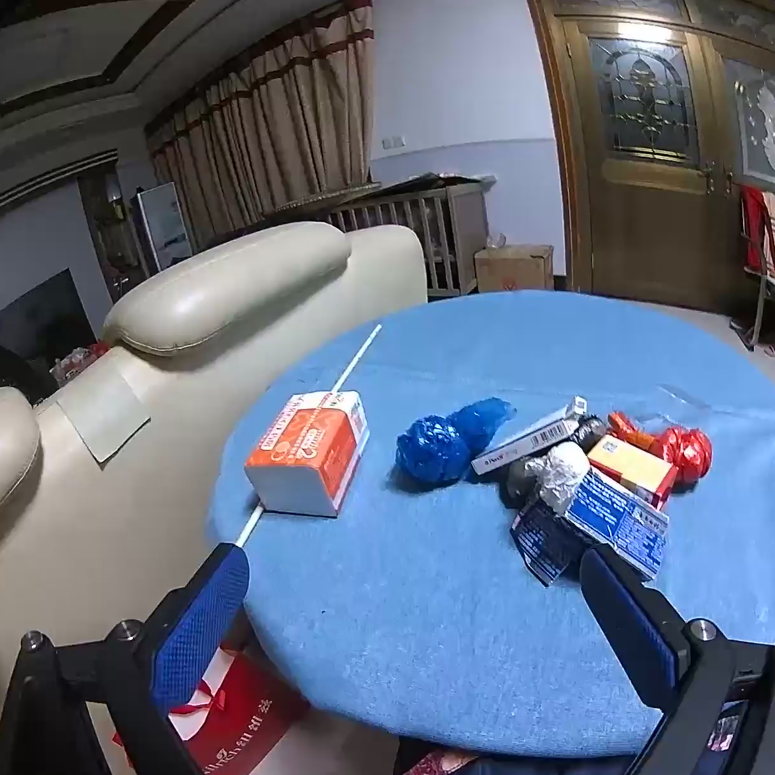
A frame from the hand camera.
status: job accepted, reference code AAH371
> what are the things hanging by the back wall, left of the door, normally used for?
they're curtains, normally used to cover a window and block light.
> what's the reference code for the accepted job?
the reference code is AAH371.
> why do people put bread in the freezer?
freezing bread keeps it from going stale or mouldy for longer.
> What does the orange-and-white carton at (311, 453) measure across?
~4.2 inches.
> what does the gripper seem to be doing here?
tidying up items on a table
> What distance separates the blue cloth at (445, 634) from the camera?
~10.7 inches.
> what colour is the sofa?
cream or beige
